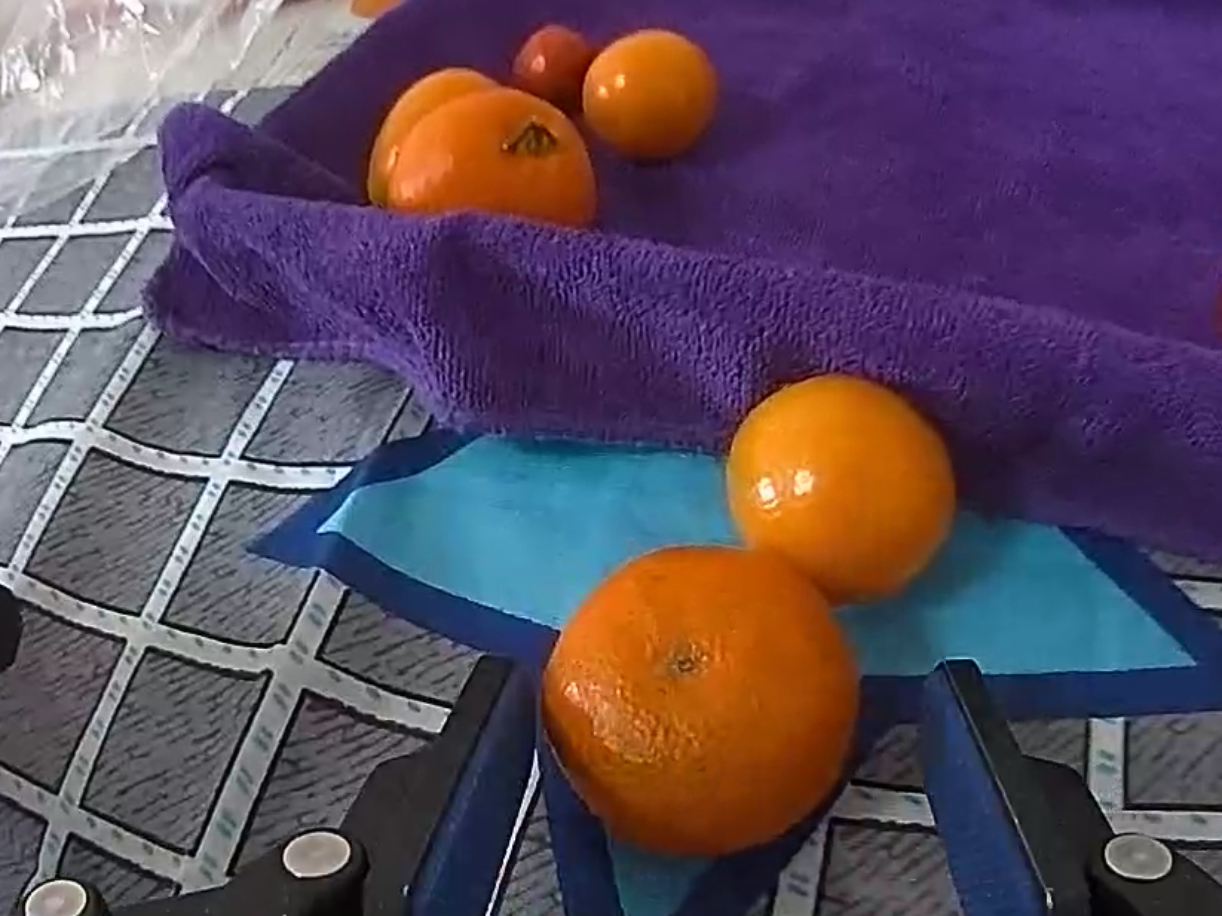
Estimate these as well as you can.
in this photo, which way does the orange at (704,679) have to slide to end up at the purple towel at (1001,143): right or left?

right

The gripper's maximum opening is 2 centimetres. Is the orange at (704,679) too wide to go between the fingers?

Yes

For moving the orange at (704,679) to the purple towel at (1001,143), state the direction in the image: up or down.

up

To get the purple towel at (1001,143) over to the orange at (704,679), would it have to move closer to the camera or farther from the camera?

closer

